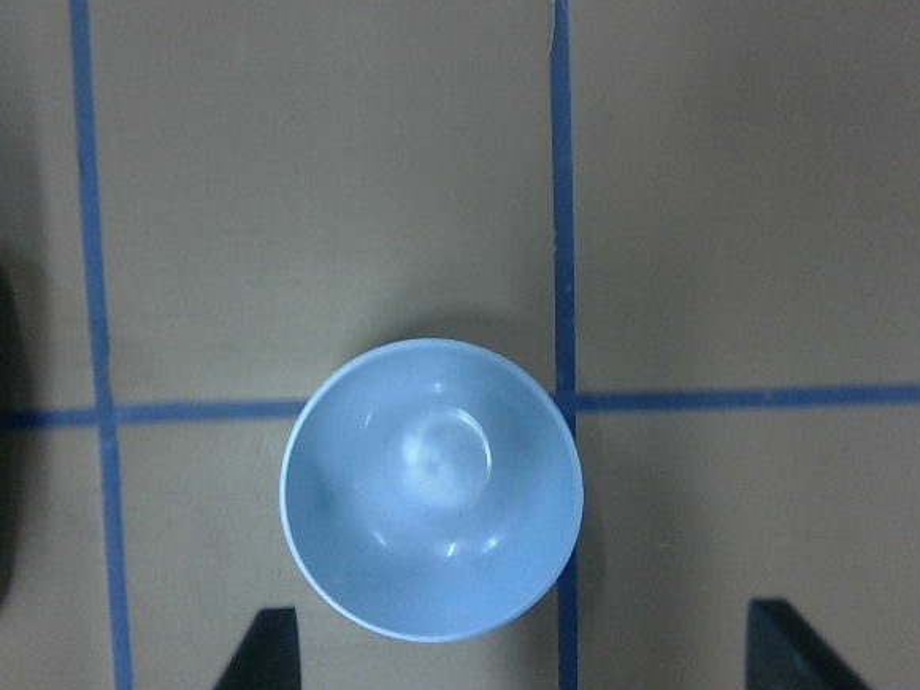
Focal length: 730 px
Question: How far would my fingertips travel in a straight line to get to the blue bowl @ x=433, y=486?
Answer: 17.5 cm

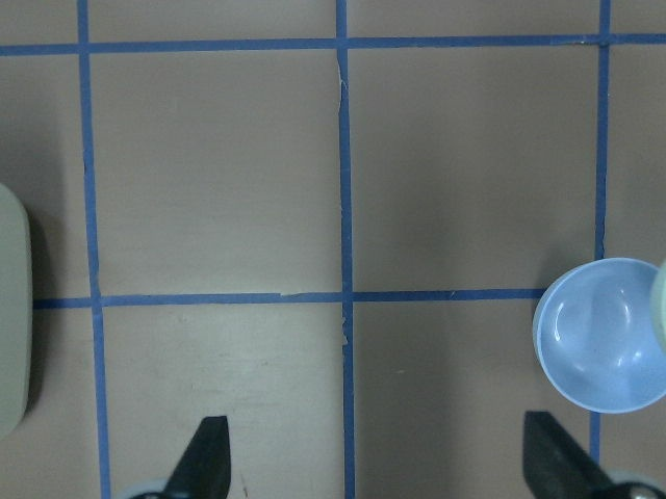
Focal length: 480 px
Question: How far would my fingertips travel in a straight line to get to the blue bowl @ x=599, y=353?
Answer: 38.0 cm

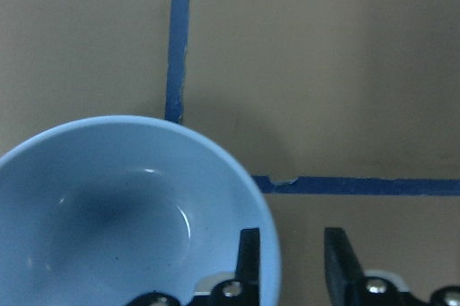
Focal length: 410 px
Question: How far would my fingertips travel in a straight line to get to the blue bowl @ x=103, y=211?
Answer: 12.0 cm

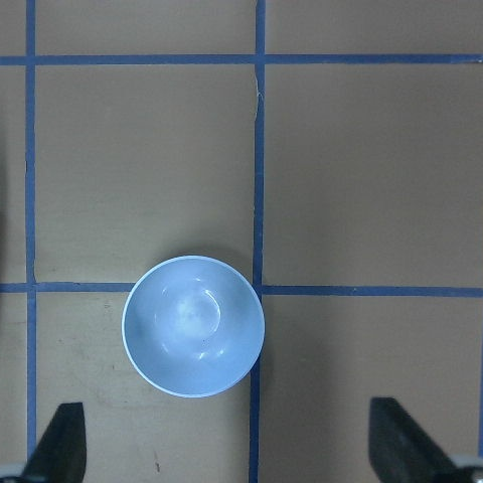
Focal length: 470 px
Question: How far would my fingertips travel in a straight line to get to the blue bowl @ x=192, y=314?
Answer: 33.3 cm

